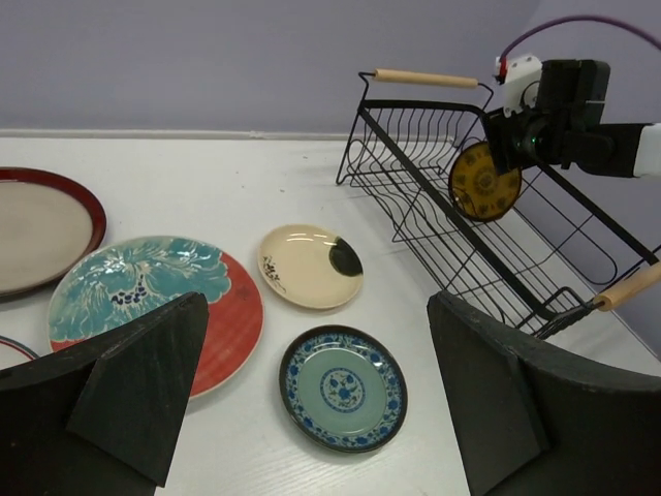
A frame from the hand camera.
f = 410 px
Question: Does the cream plate seen at <308, 264> lie on the left-hand or right-hand side of the gripper?
Answer: Left.

Question: how far till the fingertips are even with the cream plate seen at <308, 264>
Answer: 268mm.

Question: Along the gripper's forward direction, how far do the fingertips have left to the blue plate seen at <343, 386>?
Answer: 90mm.

Question: How much left-right adjustment before the fingers are lined up with the blue plate seen at <343, 386>?
Answer: 18mm to the right.

